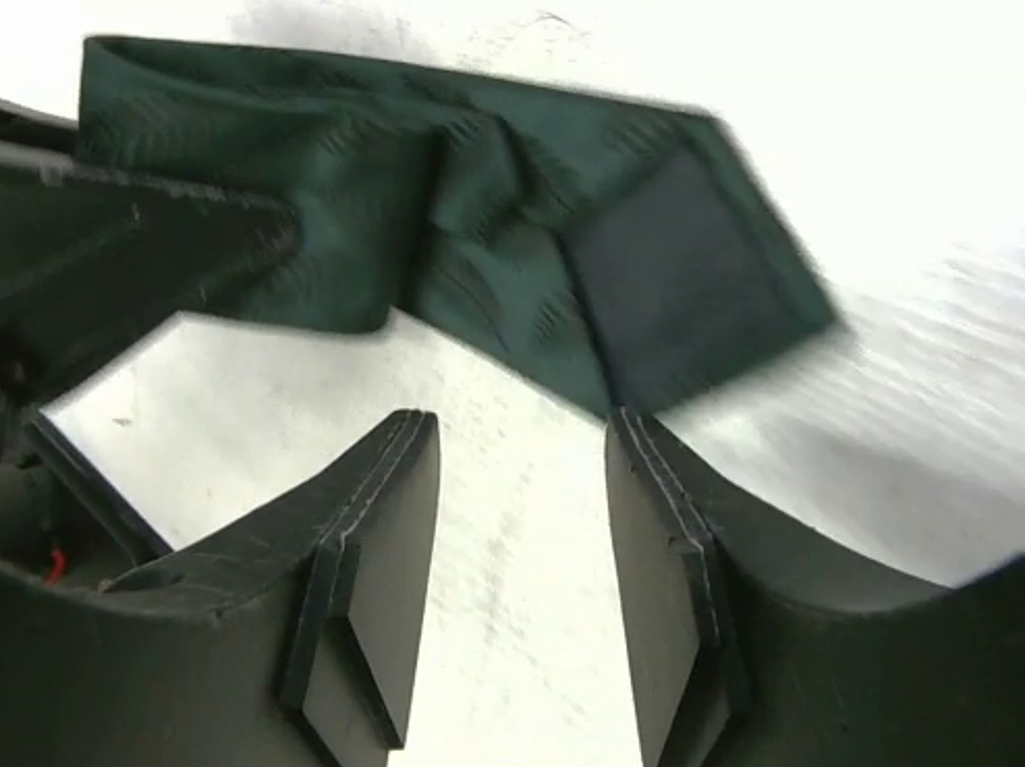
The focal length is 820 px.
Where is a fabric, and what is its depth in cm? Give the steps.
Pixel: (455, 195)
Endpoints: (434, 326), (478, 77)
Size in pixels = √((478 - 434)² + (326 - 77)²) = 253 px
True size ≈ 7.1 cm
Depth = focal length × true size / size in pixels = 820 × 7.1 / 253 = 23.0 cm
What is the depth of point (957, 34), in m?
0.15
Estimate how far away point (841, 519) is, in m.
0.17
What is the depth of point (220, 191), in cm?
20.1
